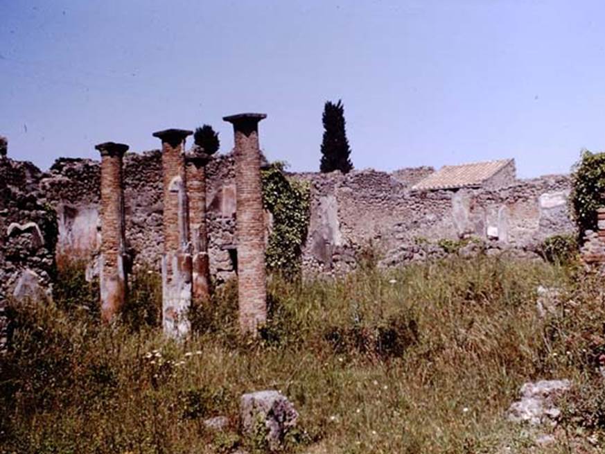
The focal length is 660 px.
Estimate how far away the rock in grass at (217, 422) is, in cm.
666.0
